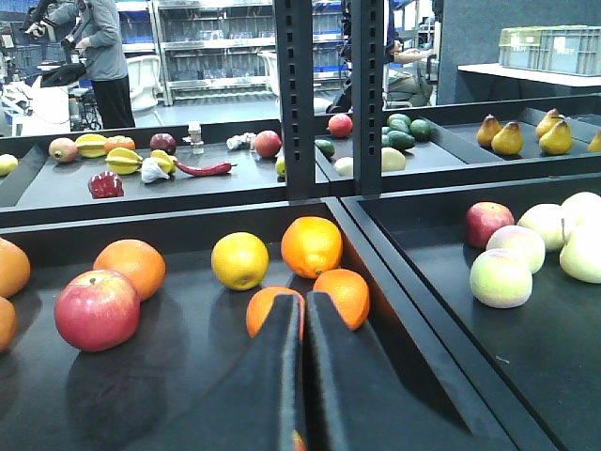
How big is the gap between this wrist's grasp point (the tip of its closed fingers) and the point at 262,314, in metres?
0.425

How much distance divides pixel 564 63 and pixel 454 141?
1.336 m

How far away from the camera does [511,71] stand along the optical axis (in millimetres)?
2569

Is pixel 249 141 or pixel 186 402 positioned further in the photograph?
pixel 249 141

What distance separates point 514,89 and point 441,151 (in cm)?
185.8

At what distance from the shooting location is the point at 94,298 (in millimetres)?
551

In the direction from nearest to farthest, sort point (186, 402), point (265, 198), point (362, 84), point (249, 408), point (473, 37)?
point (249, 408), point (186, 402), point (362, 84), point (265, 198), point (473, 37)

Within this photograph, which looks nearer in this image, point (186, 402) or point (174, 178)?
point (186, 402)

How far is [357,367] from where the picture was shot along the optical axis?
0.083 meters

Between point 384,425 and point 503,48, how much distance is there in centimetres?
305.7

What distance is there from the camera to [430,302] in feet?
1.719

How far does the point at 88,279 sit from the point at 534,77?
92.89 inches

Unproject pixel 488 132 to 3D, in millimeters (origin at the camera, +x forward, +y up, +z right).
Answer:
(1282, 219, 531)

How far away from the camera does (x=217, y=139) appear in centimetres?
156.1

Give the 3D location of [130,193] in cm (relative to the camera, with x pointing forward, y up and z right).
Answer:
(114.5, 4.7, -39.5)

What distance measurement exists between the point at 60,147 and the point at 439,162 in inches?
43.23

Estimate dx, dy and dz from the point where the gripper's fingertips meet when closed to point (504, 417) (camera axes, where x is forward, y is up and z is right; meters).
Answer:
(0.250, -0.131, 0.165)

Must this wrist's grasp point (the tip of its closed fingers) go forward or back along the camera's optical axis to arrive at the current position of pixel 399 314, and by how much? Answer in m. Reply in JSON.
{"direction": "forward", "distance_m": 0.383}

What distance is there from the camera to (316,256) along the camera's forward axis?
67.3 cm

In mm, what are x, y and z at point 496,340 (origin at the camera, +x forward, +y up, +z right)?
(552, -150, 237)

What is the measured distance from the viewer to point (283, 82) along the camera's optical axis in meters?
0.776

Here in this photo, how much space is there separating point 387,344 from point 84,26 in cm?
320.7

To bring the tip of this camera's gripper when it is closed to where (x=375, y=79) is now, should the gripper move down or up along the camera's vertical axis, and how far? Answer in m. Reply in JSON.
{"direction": "up", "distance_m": 0.254}

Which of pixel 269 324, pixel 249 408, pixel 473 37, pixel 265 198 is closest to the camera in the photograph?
pixel 249 408

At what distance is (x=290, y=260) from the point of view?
2.279ft

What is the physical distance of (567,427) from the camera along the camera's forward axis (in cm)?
43.3
